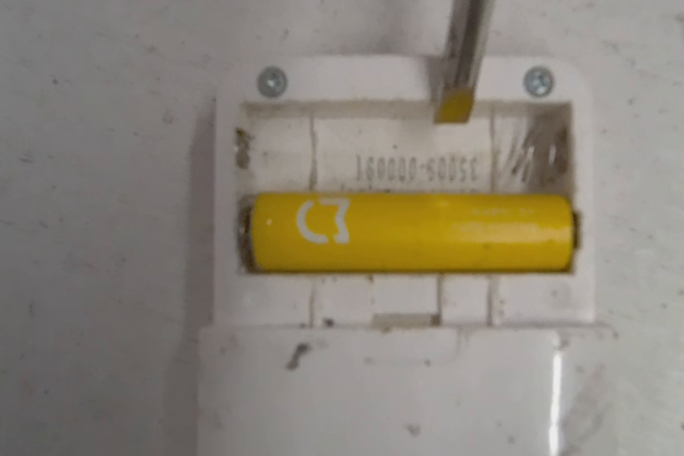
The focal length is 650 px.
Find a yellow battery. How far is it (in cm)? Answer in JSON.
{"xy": [300, 230], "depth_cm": 9.3}
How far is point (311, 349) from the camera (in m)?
0.09
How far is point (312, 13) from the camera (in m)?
0.10
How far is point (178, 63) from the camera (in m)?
0.11
